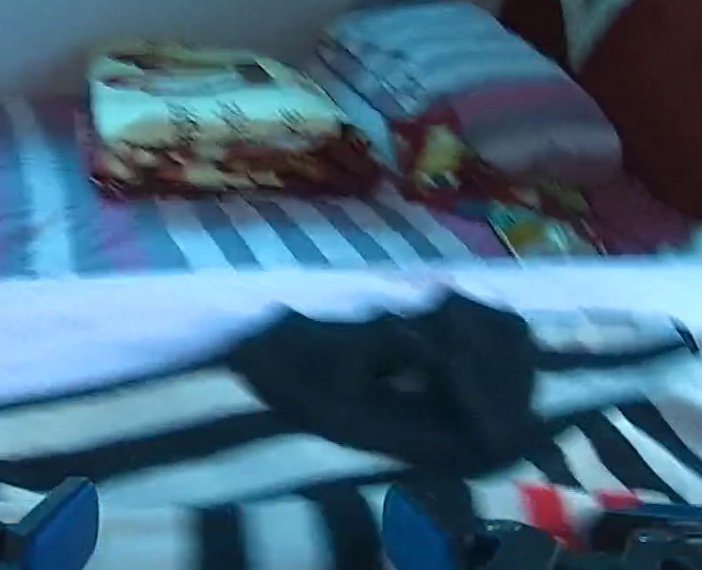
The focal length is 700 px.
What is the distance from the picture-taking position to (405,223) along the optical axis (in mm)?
1187

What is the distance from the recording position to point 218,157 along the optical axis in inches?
43.60

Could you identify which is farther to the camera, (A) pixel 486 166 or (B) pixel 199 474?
(A) pixel 486 166

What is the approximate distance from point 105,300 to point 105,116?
2.904ft

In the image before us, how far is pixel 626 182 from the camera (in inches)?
61.17

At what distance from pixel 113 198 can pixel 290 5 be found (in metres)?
0.897

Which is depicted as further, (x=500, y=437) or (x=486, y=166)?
(x=486, y=166)

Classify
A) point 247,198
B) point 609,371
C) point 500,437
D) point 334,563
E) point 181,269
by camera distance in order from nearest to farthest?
point 334,563
point 500,437
point 609,371
point 181,269
point 247,198

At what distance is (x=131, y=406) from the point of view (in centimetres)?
24.2

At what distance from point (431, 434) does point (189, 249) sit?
0.746 metres

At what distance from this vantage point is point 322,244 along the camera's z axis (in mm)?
1054

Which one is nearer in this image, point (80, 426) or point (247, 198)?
point (80, 426)

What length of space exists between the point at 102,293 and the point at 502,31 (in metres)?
1.473

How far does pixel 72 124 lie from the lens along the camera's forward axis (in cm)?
132.8

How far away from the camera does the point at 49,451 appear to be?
0.695 feet

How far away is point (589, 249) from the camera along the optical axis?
4.003 ft

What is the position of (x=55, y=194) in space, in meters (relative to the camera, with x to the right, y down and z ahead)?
(-0.466, -0.151, 1.042)

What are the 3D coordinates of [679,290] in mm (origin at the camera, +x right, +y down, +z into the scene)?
(246, 1, 480)

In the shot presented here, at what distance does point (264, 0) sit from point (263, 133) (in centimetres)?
72.6

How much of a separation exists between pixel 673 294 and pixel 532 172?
0.925m

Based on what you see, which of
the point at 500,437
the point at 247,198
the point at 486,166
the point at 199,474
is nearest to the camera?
the point at 199,474

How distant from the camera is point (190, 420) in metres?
0.243

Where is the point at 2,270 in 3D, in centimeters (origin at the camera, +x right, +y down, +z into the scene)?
(-45.0, -2.3, 82.9)
